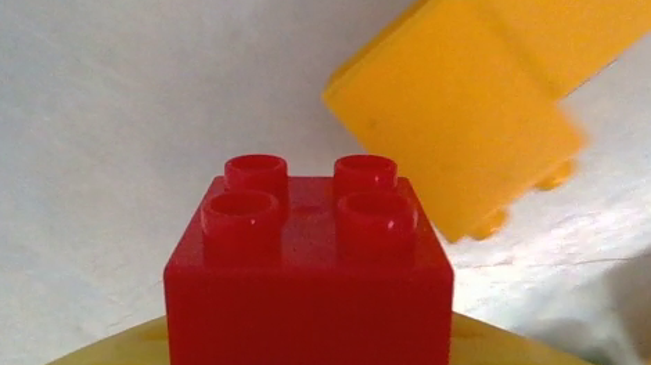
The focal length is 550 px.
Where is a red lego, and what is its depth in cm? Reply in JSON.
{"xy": [308, 284], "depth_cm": 5.0}
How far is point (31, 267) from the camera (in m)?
0.148
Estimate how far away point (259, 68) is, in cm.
13.0
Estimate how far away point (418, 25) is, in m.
0.094
